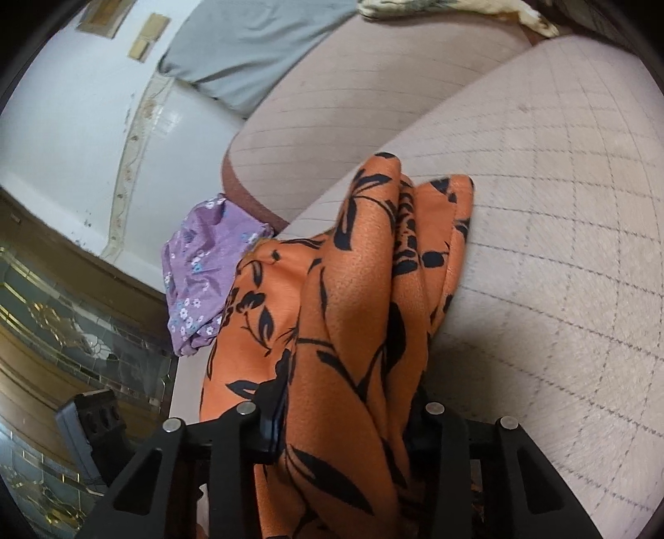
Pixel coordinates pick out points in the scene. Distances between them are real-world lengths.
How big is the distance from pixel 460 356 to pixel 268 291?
0.147 metres

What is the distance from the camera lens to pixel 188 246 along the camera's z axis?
0.549 m

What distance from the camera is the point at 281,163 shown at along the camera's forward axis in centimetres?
41.5

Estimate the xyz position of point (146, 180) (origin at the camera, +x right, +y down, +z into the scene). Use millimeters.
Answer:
(-704, -410, 687)

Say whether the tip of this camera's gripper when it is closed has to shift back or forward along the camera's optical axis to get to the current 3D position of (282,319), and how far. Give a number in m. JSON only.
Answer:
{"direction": "forward", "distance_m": 0.043}

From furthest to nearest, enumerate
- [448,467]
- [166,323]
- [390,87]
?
[166,323] > [390,87] > [448,467]

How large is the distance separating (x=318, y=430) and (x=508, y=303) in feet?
0.427

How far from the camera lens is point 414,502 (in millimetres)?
62

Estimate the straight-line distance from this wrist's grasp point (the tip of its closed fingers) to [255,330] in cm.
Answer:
8.1

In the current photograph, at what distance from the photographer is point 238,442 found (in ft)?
0.204

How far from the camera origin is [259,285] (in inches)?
8.03

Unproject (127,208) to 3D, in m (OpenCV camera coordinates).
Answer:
(-0.887, -0.349, 0.768)

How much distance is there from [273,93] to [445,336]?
0.514 metres

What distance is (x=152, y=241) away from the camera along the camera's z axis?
928 millimetres

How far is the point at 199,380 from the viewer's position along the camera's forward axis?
470 mm

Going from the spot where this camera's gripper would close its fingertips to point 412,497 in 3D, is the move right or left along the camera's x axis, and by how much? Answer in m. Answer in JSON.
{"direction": "right", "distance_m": 0.025}

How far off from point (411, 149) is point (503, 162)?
0.472ft

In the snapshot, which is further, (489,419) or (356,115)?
(356,115)

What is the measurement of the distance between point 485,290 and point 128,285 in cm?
138.5

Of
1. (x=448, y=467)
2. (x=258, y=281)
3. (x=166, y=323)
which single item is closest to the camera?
(x=448, y=467)

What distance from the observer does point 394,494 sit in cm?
6.0

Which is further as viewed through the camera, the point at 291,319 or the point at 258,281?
the point at 258,281

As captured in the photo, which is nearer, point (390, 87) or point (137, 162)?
point (390, 87)

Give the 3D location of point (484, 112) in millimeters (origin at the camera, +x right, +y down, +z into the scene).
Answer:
(167, -202, 201)

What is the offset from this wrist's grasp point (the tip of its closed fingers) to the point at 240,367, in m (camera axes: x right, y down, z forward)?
(-0.069, 0.018, 0.039)

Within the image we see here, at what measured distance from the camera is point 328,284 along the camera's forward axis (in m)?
0.083

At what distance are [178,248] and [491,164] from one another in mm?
778
